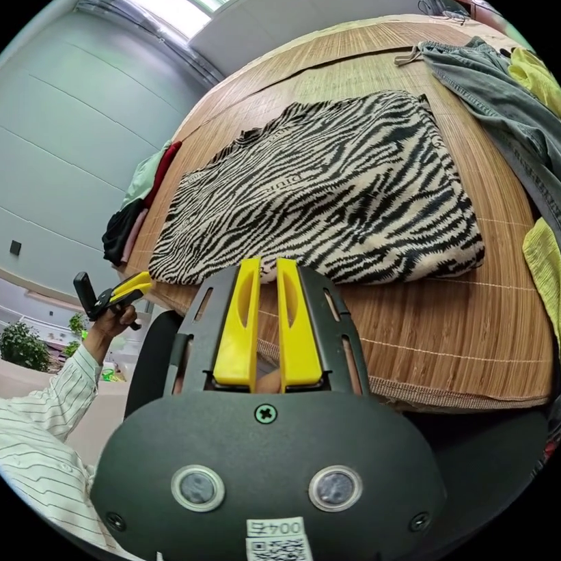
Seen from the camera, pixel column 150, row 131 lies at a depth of 109.3 cm.
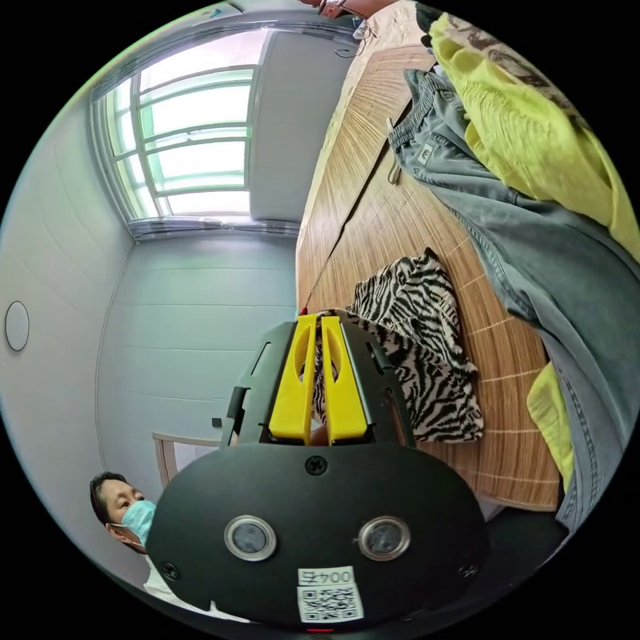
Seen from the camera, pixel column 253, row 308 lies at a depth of 184.4 cm.
